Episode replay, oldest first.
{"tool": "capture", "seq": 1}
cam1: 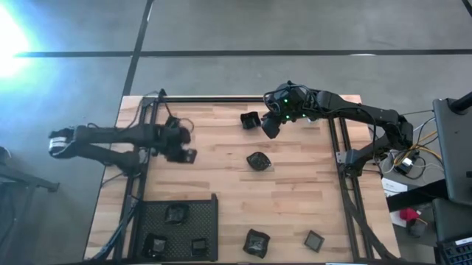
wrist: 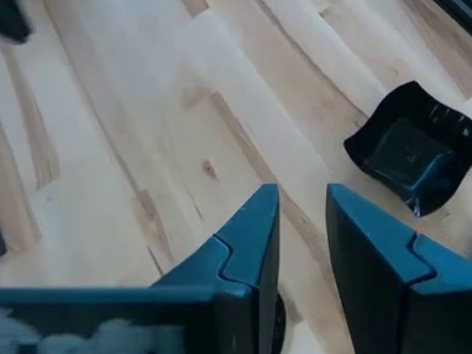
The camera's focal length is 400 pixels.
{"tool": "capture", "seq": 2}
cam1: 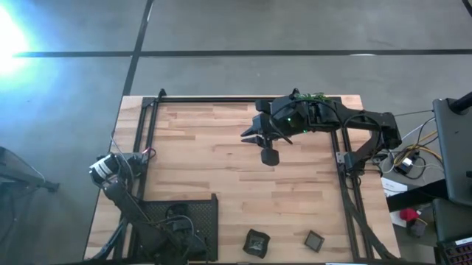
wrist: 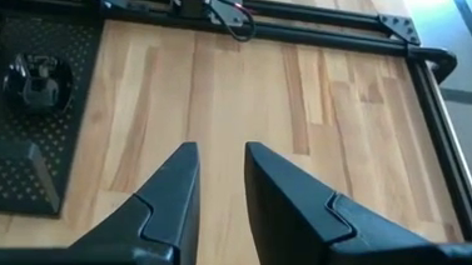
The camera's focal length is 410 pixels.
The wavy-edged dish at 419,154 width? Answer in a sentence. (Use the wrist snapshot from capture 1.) The true width of the wavy-edged dish at 419,154 is 8.8 centimeters.
